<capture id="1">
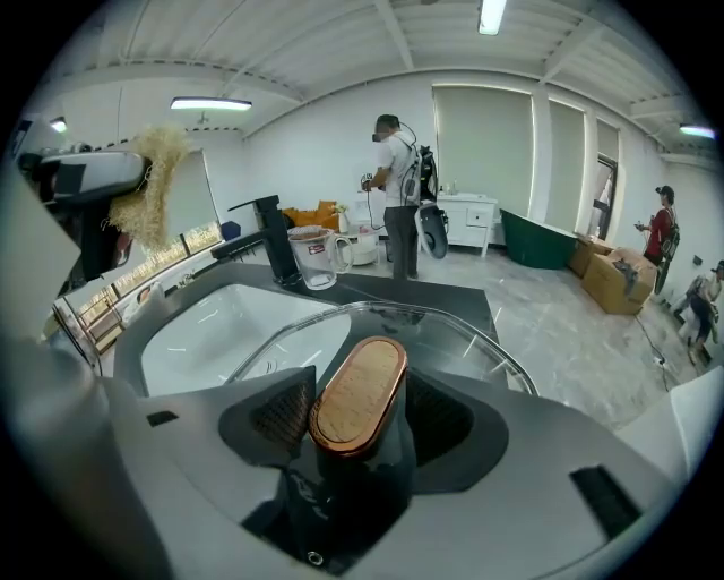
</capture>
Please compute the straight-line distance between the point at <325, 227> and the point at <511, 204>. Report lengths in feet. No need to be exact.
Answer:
The estimated distance from the point at <511, 204> to the point at <325, 227> is 10 ft.
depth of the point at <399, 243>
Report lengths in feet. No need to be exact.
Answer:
The distance between the camera and the point at <399, 243> comes out to 5 ft.
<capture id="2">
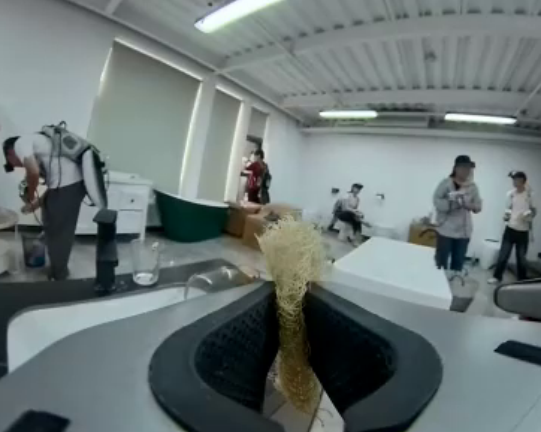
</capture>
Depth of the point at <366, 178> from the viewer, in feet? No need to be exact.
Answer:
The point at <366, 178> has a depth from the camera of 16 ft.
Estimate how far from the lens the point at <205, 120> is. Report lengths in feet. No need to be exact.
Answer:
The range from the camera to the point at <205, 120> is 11 ft.
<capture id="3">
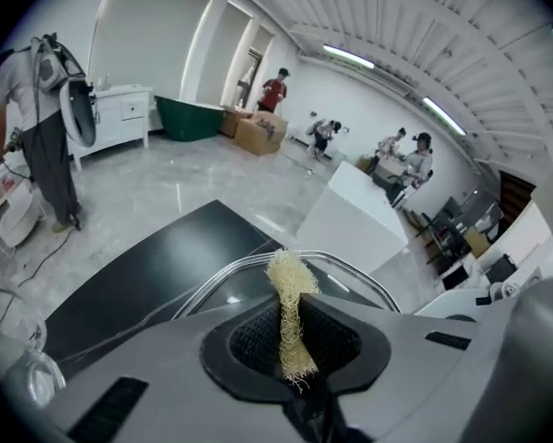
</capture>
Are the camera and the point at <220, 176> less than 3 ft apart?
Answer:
No.
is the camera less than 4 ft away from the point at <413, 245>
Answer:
No.
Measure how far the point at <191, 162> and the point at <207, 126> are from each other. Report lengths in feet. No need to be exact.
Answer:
The segment joining the point at <191, 162> and the point at <207, 126> has a length of 3 ft.
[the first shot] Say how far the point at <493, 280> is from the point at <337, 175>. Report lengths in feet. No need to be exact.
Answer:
The segment joining the point at <493, 280> and the point at <337, 175> has a length of 9 ft.
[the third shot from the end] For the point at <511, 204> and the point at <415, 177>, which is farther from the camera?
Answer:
Of the pair the point at <511, 204> and the point at <415, 177>, the one farther out is the point at <511, 204>.
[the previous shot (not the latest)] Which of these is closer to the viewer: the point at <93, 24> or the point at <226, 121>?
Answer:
Of the point at <93, 24> and the point at <226, 121>, the lower depth value goes to the point at <93, 24>.
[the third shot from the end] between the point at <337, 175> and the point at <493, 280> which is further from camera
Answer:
Of the point at <337, 175> and the point at <493, 280>, the camera is farther from the point at <337, 175>.
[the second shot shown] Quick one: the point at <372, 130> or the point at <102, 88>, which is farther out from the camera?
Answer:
Of the point at <102, 88> and the point at <372, 130>, the one farther from the camera is the point at <372, 130>.
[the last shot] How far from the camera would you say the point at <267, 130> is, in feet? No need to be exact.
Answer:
Relative to the camera, the point at <267, 130> sits at a depth of 7 ft.
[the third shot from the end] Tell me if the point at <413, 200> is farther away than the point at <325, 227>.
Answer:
No.
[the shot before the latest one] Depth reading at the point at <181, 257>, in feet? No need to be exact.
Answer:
The distance between the camera and the point at <181, 257> comes out to 8 ft.
